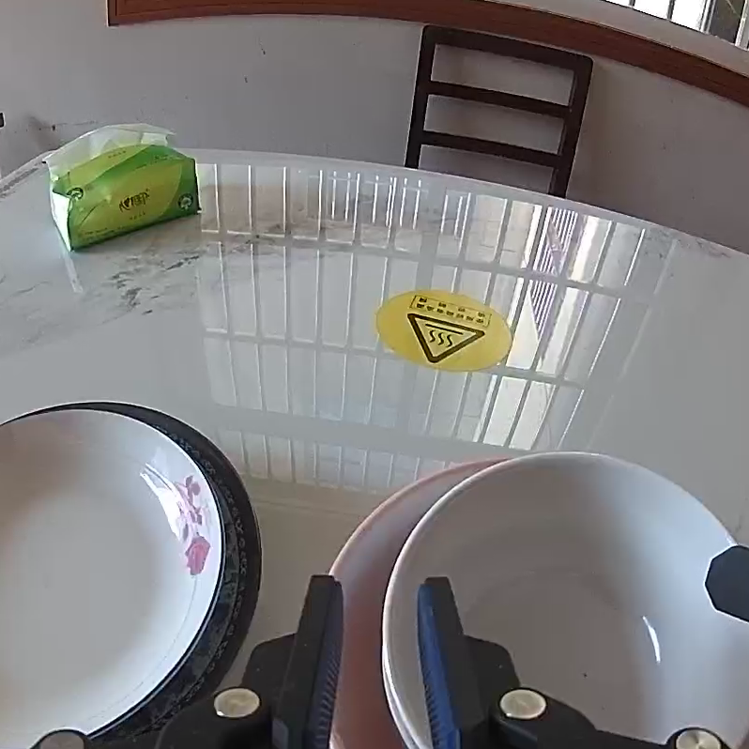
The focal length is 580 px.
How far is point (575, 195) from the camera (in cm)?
110.1
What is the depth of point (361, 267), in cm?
44.5
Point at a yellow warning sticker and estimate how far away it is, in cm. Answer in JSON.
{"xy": [445, 328], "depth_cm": 39.6}
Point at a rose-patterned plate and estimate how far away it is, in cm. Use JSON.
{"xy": [41, 576], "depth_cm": 22.4}
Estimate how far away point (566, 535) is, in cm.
17.4
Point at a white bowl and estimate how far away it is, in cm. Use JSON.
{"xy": [573, 596], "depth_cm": 17.4}
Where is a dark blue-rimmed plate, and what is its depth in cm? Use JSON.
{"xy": [247, 542], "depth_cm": 22.6}
